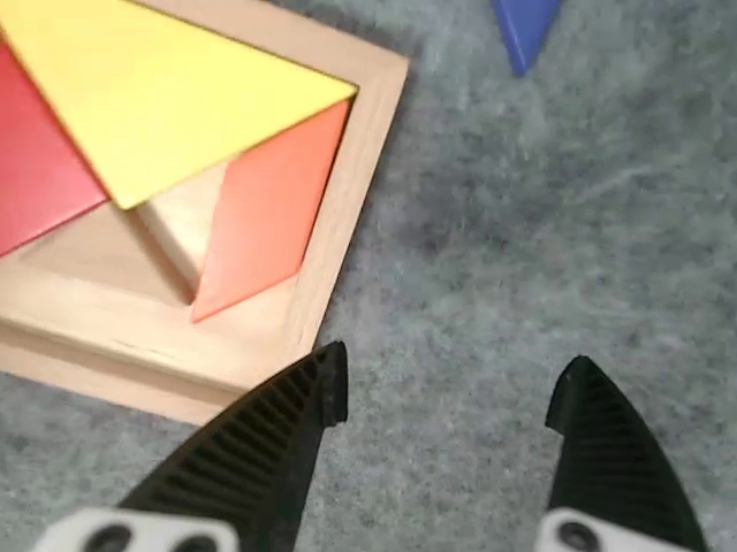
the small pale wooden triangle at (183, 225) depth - 15.0 centimeters
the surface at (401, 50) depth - 13.5 centimeters
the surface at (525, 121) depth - 14.1 centimeters
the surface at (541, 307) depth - 15.9 centimeters
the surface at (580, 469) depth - 8.7 centimeters
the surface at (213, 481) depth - 8.3 centimeters
